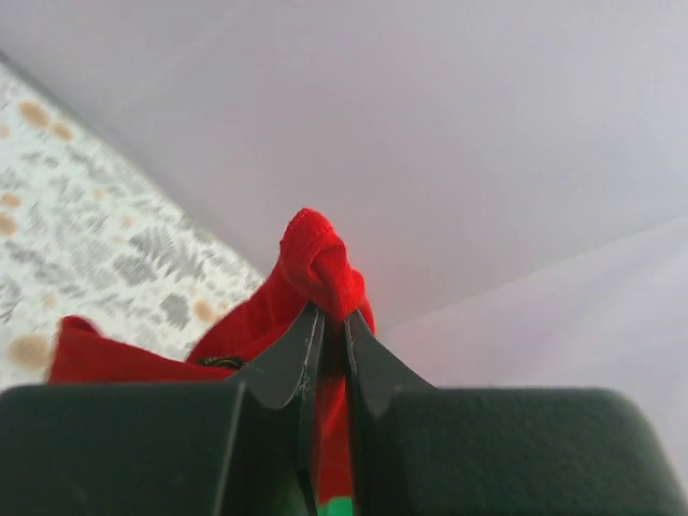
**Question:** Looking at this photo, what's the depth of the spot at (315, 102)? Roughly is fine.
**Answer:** 69 cm

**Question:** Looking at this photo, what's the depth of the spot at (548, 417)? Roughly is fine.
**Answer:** 3 cm

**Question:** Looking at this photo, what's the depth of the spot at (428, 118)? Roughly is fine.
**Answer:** 72 cm

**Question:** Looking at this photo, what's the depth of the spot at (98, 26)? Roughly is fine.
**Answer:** 59 cm

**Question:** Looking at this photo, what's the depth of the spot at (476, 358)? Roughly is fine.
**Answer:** 98 cm

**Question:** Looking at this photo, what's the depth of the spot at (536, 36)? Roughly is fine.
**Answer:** 63 cm

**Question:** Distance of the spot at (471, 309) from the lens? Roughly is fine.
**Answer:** 106 cm

